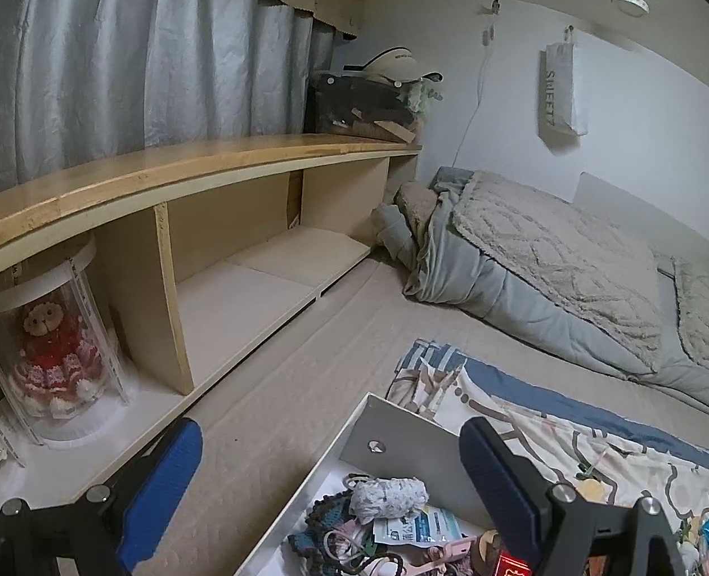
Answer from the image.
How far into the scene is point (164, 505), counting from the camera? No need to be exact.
~3 inches
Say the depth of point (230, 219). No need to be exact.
~29 inches
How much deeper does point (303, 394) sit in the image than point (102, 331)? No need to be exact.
~7 inches
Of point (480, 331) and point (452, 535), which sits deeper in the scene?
point (480, 331)
